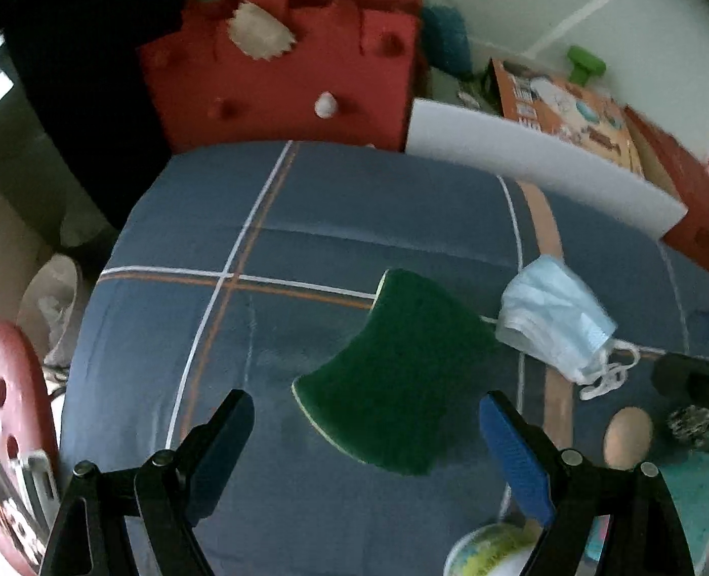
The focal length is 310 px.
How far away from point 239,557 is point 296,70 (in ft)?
1.249

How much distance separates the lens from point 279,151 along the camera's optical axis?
259mm

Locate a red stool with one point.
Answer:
(2,443)

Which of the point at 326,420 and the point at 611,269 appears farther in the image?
the point at 611,269

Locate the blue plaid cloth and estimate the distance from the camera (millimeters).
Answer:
[316,225], 214 millimeters

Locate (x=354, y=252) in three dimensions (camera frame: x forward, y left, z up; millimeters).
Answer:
(205, 0, 24)

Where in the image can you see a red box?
(690, 205)

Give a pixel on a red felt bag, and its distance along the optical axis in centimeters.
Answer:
(285, 78), 25.1 centimeters

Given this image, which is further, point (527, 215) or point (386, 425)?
point (527, 215)

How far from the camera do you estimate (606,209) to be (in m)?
0.274

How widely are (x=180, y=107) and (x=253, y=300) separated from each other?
26.7cm

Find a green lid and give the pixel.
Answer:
[483,564]

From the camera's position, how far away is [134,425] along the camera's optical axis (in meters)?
0.144

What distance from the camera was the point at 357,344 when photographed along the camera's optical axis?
0.471 ft

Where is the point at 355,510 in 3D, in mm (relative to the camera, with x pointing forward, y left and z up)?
(134, 1, -117)

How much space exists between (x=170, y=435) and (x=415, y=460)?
0.452 ft

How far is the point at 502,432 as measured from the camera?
0.084 metres

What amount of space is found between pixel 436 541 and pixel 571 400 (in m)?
0.126

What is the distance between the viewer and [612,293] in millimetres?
201

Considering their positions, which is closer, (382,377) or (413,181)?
(382,377)

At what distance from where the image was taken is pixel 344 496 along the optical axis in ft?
0.451

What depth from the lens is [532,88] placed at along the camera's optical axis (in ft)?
0.971

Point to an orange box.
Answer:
[569,109]
